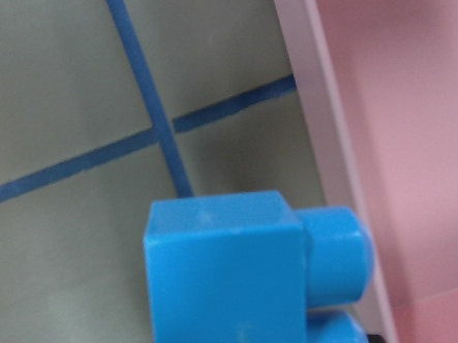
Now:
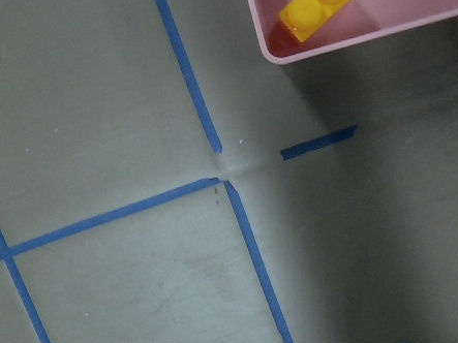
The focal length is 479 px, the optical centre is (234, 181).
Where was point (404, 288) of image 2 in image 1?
out of view
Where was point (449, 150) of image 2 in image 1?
out of view
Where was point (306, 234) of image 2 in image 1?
out of view
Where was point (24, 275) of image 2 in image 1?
out of view
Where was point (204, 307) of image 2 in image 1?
out of view
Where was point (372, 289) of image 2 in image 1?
out of view
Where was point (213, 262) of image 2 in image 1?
out of view
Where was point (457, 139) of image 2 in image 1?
out of view
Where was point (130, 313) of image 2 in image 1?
out of view
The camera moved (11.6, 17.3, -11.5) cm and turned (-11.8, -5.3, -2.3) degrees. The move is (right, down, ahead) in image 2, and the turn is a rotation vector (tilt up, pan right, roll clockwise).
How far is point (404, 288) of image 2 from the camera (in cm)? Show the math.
In image 1: out of view, so can't triangulate
Depth by eye ≈ 48.9 cm
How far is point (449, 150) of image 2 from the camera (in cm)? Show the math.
In image 1: out of view, so can't triangulate
Depth by eye ≈ 45.2 cm
